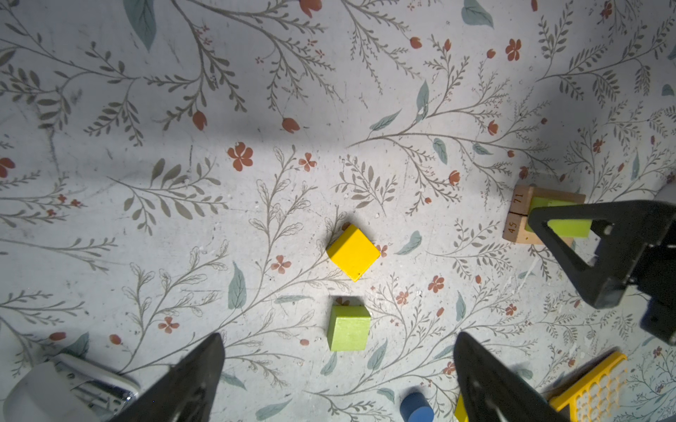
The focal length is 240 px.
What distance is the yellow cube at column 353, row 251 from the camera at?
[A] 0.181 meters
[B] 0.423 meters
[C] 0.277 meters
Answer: A
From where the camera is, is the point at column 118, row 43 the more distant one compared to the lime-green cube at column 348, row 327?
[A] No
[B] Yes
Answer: A
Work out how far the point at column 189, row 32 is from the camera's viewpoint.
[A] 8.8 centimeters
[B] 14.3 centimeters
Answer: B
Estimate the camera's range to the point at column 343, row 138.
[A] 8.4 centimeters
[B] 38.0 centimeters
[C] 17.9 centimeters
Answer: C
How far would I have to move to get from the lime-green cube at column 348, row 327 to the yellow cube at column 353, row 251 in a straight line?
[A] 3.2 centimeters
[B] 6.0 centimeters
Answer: B
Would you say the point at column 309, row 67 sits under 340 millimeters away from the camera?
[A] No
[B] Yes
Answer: B
